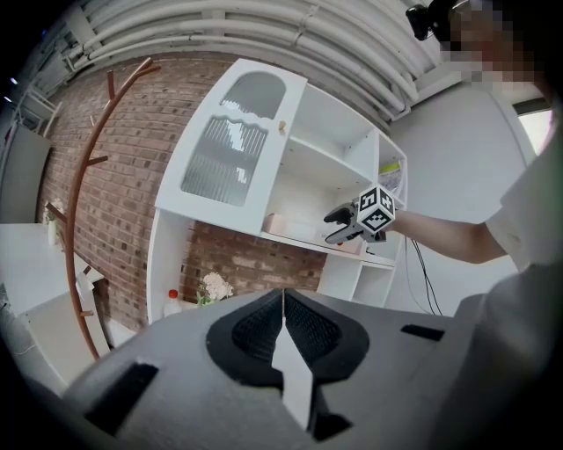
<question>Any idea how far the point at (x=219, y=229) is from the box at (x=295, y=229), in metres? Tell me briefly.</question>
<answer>It's about 0.417 meters.</answer>
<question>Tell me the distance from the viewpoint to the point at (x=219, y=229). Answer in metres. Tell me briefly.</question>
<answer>Depth: 0.619 meters.</answer>
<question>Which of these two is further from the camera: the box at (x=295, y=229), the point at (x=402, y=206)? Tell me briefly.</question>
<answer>That would be the point at (x=402, y=206).</answer>
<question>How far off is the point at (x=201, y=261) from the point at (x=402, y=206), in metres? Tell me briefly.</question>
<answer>Just about 1.068 meters.</answer>
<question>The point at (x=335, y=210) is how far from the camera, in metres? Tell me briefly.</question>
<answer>Somewhere near 0.400 meters.</answer>
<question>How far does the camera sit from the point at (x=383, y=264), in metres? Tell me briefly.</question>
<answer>Roughly 0.515 meters.</answer>
